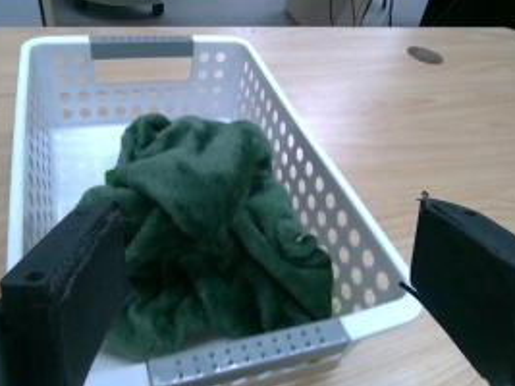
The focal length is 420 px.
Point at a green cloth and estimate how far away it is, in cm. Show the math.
Pixel: (232, 275)
Endpoints: (179, 119), (226, 334)
Span in the image = √((226 - 179)² + (334 - 119)²) = 220 px
Physical span ≈ 12.0 cm
Depth = focal length × physical span / span in the image = 420 × 12.0 / 220 = 22.9 cm
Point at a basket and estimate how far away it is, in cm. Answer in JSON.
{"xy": [76, 109], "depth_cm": 33.8}
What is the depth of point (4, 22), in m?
1.295
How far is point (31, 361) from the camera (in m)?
0.066
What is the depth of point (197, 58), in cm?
34.1
